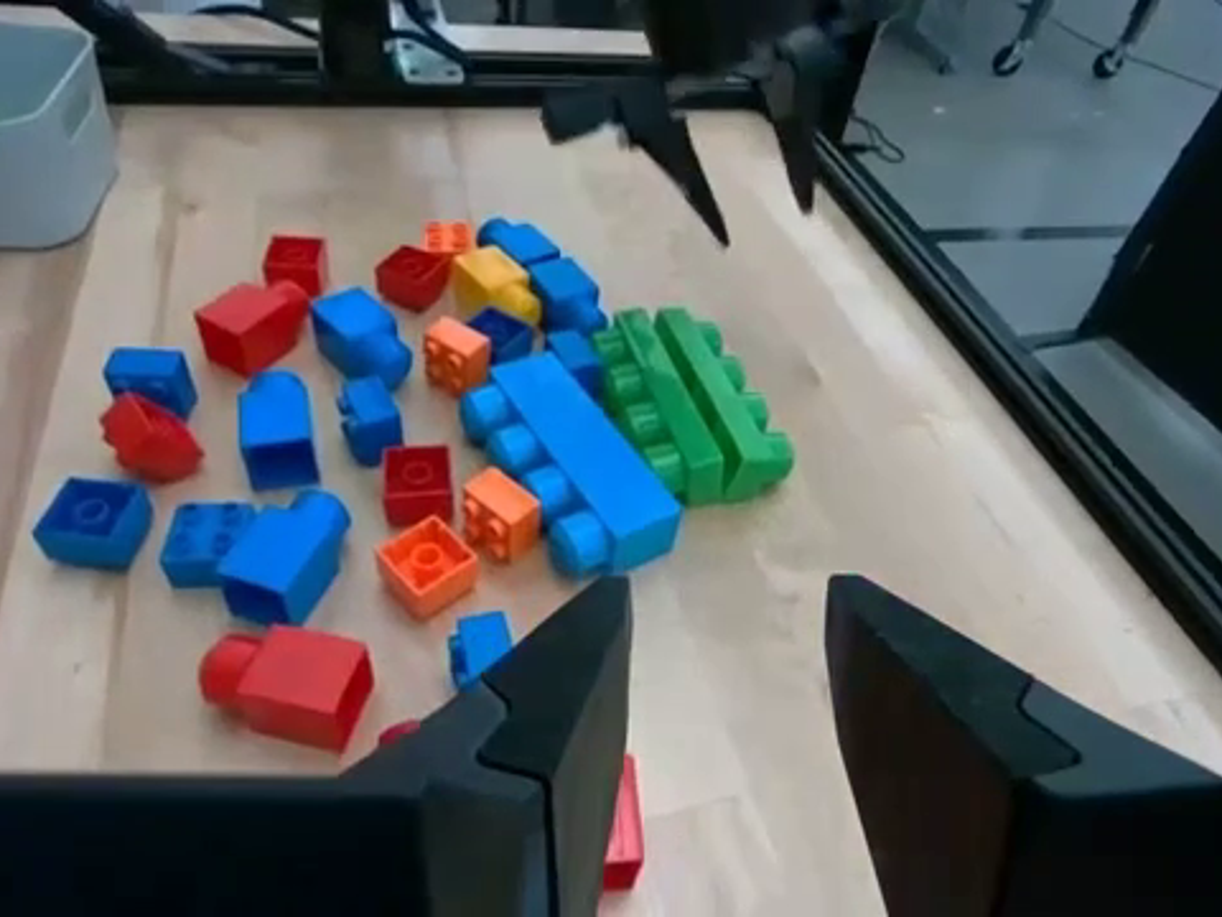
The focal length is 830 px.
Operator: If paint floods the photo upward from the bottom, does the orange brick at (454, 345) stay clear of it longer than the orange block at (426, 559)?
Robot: yes
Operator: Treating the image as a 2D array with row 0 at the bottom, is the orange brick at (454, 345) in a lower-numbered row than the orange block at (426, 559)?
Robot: no
